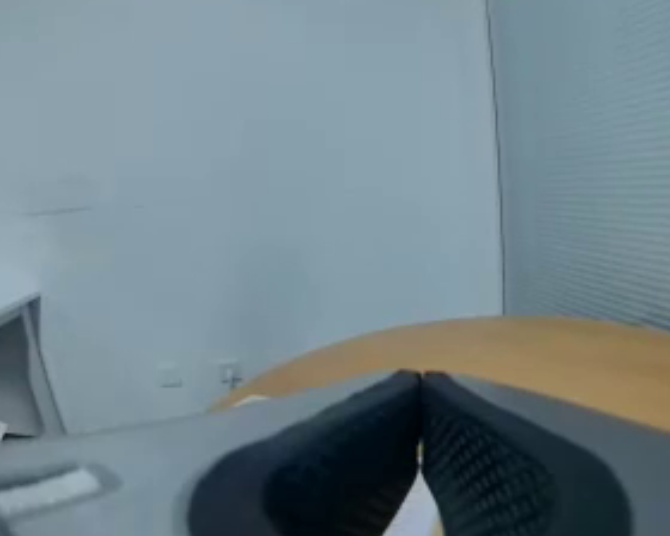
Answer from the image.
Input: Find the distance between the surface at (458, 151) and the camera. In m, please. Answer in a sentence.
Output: In this image, the depth of the surface at (458, 151) is roughly 1.48 m.
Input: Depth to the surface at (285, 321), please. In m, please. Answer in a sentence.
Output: Relative to the camera, the surface at (285, 321) sits at a depth of 1.55 m.
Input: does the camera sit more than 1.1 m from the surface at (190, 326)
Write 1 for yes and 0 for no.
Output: 1
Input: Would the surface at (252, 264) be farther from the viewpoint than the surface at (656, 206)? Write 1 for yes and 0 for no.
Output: 1
